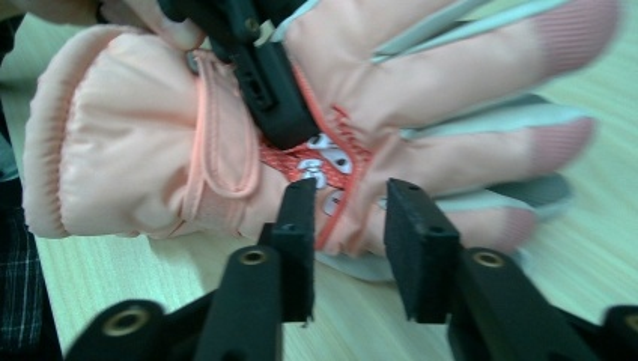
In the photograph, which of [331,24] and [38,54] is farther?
[38,54]

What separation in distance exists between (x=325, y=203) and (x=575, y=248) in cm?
11.7

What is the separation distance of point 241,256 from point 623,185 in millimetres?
192

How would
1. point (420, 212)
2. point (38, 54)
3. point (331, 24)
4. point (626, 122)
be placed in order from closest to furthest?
point (420, 212) < point (331, 24) < point (626, 122) < point (38, 54)

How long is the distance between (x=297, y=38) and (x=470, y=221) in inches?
3.59

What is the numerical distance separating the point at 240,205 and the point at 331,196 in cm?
3.8

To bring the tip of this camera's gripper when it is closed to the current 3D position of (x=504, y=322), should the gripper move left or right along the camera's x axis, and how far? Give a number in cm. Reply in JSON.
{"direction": "right", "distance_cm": 2.0}

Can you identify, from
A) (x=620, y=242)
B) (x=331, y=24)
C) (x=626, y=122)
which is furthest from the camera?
(x=626, y=122)

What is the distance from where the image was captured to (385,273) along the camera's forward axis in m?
0.15

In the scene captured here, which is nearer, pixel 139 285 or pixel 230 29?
pixel 230 29

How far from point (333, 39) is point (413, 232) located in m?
0.08

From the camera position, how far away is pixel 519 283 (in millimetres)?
60

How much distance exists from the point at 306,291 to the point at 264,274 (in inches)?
0.57

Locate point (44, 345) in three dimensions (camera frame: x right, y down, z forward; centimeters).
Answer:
(-19.8, 12.0, 23.6)

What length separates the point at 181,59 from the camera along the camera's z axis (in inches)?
5.23

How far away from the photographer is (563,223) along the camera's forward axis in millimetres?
154

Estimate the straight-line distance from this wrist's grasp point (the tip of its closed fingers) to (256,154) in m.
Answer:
0.04

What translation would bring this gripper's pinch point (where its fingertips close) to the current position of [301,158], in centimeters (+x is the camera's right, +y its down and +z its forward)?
(-1.6, -1.6, 2.7)

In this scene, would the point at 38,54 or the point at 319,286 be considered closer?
the point at 319,286

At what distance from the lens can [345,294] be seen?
14.9 cm

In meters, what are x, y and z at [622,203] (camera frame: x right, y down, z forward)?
(0.146, 0.011, 0.156)

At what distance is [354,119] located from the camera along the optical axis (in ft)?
0.40

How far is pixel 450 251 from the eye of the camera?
70 millimetres

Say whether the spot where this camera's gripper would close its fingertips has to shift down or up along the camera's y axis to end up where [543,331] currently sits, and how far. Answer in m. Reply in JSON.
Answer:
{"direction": "down", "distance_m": 0.016}

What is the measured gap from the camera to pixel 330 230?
0.14 metres

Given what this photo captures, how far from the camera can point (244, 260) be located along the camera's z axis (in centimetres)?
6.6

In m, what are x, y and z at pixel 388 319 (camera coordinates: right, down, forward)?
(0.031, 0.061, 0.141)
